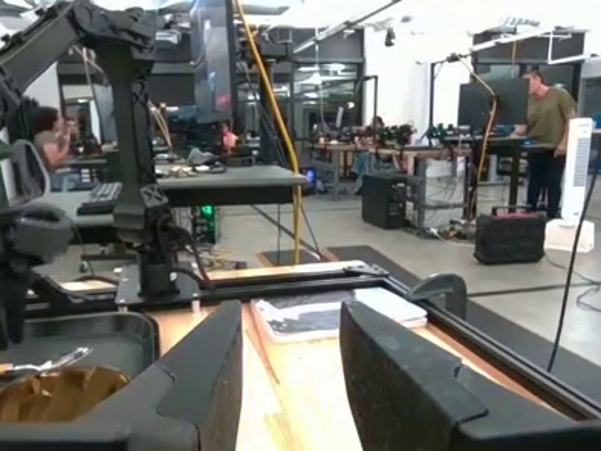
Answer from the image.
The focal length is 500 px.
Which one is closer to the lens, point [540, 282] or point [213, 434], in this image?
point [213, 434]
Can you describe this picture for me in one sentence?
A black robot gripper hovers over a wooden tabletop with a dark tray and a white-edged item on it, while people work at desks in a large room full of equipment, cables and monitors.
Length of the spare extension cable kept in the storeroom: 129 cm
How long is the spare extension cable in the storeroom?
129 cm
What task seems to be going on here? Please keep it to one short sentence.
The gripper is open and holding nothing, so the exact task isn't clear, but it seems to be working over a tabletop.
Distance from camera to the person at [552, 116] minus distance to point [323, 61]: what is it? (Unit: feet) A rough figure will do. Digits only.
-4
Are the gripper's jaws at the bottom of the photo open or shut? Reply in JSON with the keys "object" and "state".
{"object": "gripper jaws", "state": "open"}
